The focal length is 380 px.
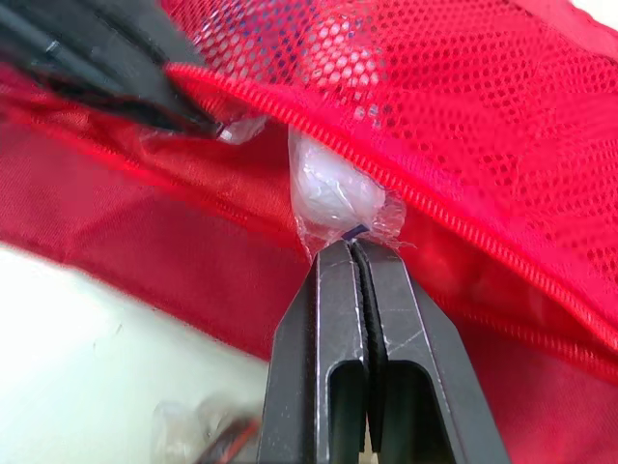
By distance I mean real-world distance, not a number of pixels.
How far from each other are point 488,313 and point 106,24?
4.82 inches

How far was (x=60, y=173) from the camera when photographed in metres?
0.127

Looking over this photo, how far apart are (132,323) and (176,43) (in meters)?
0.078

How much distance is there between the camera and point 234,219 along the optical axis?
12.4 centimetres

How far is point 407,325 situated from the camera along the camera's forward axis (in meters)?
0.062

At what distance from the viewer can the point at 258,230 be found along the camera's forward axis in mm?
123

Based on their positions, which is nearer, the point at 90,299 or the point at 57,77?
the point at 57,77

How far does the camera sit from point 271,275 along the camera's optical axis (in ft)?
0.388

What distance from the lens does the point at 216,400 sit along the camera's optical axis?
10.3cm

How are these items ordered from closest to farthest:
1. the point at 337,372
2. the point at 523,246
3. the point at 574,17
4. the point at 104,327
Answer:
the point at 337,372 → the point at 523,246 → the point at 104,327 → the point at 574,17

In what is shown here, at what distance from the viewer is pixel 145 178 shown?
5.02 inches

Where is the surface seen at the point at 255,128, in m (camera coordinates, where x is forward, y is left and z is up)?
(0.115, 0.017, 0.032)

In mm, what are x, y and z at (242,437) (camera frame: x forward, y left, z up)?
(98, 18, -53)

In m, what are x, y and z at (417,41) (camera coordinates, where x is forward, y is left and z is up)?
(0.109, -0.031, 0.056)

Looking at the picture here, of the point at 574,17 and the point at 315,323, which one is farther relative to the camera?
the point at 574,17

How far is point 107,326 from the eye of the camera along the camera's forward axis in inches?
4.31

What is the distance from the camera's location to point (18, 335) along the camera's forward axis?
0.107 metres

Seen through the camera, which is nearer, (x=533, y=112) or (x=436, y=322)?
(x=436, y=322)

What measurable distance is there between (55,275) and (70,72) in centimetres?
6.1

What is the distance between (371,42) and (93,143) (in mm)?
97

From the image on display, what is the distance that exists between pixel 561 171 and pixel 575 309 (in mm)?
43

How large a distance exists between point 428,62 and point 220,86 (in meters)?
0.060

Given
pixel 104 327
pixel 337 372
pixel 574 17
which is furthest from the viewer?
pixel 574 17
